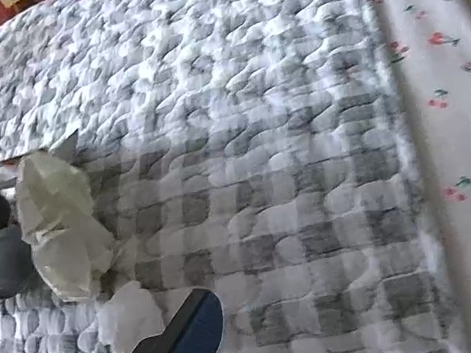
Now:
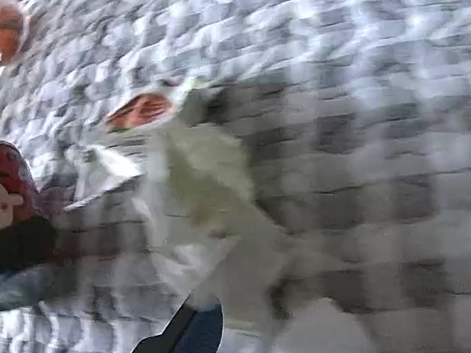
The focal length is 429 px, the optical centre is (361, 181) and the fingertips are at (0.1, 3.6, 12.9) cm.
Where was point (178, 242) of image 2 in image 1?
[29, 235]
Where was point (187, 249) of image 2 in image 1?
[34, 239]
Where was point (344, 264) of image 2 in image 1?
[149, 257]
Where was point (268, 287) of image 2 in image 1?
[98, 273]
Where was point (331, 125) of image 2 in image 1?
[150, 159]
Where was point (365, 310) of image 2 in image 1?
[161, 289]
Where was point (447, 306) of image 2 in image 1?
[211, 284]
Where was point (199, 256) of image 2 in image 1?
[40, 244]
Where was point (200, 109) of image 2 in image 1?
[71, 153]
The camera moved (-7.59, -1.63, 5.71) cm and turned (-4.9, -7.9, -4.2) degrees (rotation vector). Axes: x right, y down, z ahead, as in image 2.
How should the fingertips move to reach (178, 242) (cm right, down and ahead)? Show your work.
Match in image 1: (29, 235)
Lens distortion: too large to triangulate
Depth ~ 11.2 cm
Right of the camera ~ -5.2 cm
Down from the camera ~ 1.7 cm
Offset = (right, down, depth) - fingertips = (-5.2, 1.7, 11.2) - (0.1, 3.6, 12.9) = (-5.3, -1.9, -1.7) cm
Between the fingers? no
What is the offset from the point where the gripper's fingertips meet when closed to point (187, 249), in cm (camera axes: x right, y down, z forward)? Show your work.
Match in image 1: (34, 239)
Lens distortion: too large to triangulate
Depth ~ 11.2 cm
Right of the camera ~ -4.9 cm
Down from the camera ~ 1.9 cm
Offset = (right, down, depth) - fingertips = (-4.9, 1.9, 11.2) - (0.1, 3.6, 12.9) = (-5.0, -1.7, -1.7) cm
Between the fingers? no
